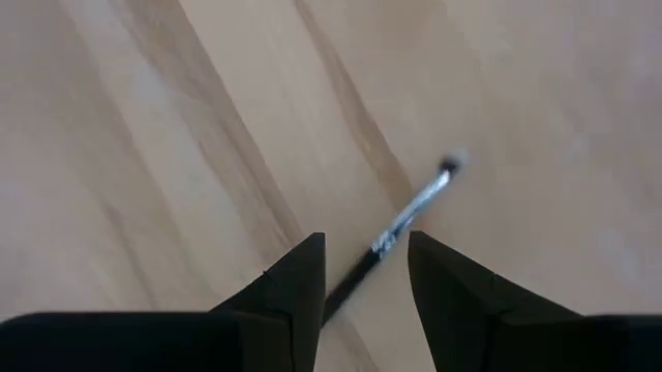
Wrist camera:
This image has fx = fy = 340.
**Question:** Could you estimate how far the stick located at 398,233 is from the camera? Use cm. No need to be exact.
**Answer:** 12 cm

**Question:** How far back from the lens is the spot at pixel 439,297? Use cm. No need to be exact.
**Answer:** 8 cm

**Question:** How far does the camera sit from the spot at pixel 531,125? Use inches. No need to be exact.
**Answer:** 4 in

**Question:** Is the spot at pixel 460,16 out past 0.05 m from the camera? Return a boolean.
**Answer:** true

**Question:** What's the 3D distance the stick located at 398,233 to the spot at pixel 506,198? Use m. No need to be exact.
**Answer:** 0.04 m

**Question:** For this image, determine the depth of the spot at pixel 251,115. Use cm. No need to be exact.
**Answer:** 12 cm

